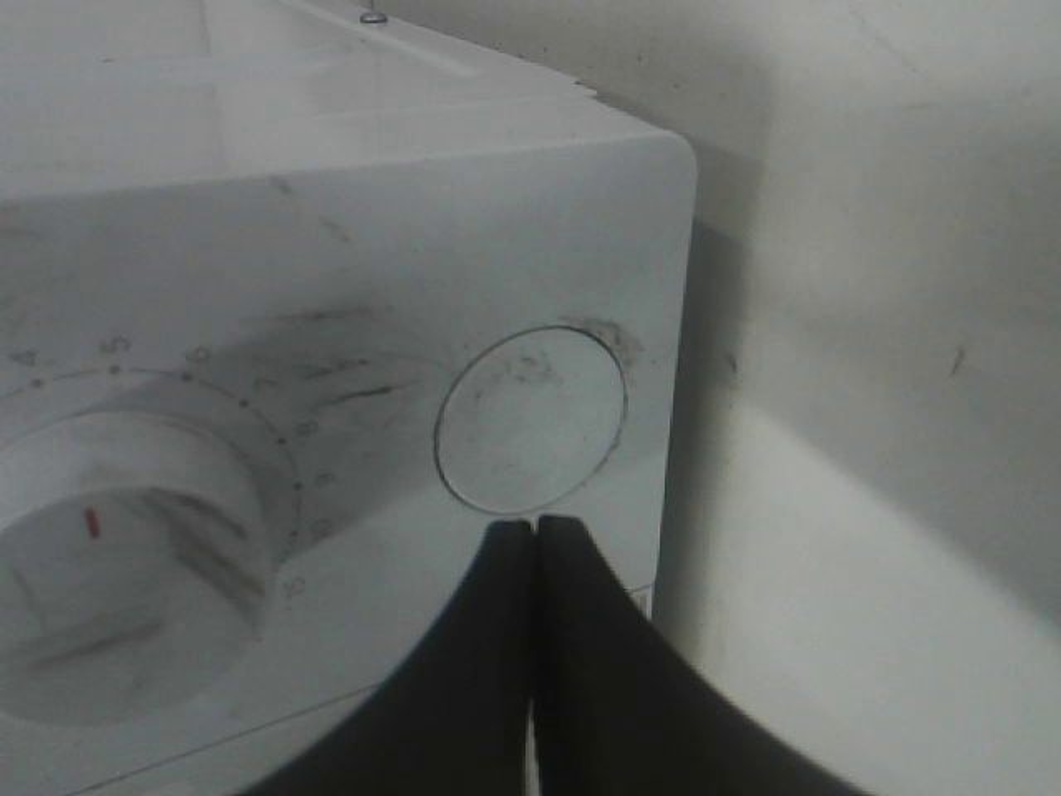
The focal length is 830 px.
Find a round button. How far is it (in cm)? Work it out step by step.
Pixel: (531, 420)
Endpoints: (448, 487), (615, 353)
Apparent size = √((615 − 448)² + (487 − 353)²) = 214 px
True size ≈ 3.5 cm
Distance from the camera = focal length × true size / apparent size = 830 × 3.5 / 214 = 13.6 cm
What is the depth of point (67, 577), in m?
0.095
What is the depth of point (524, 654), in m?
0.085
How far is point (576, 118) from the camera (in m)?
0.135
